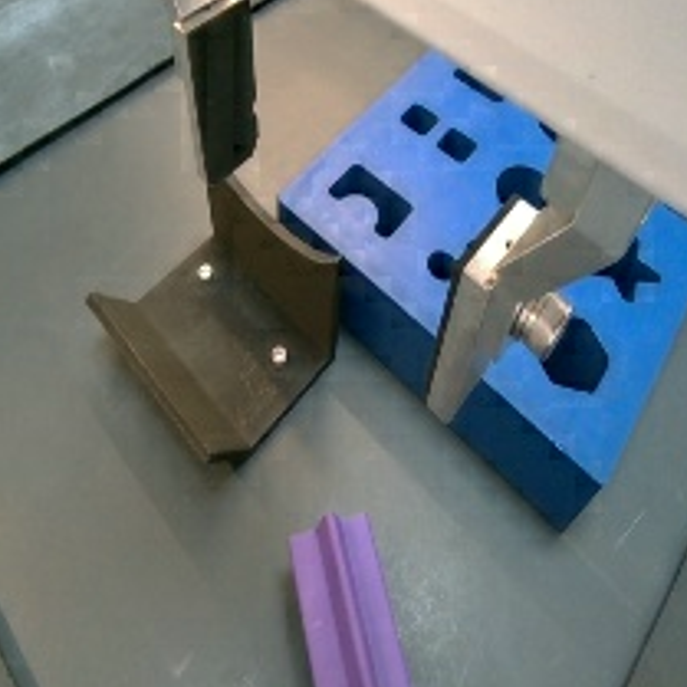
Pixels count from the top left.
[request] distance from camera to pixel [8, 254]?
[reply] 14.3in
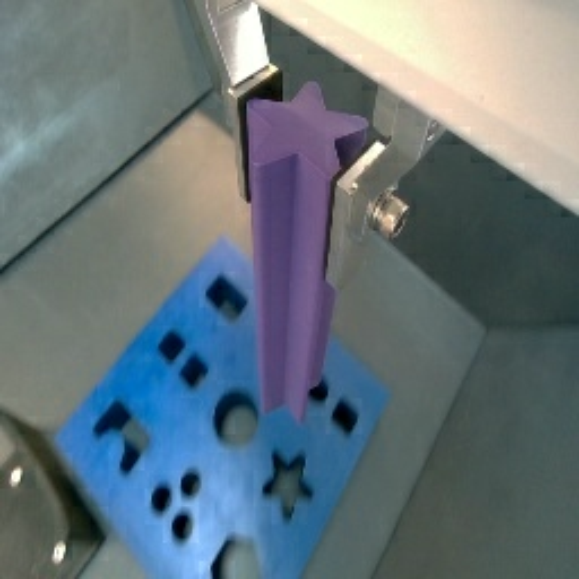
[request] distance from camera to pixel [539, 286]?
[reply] 14.8in
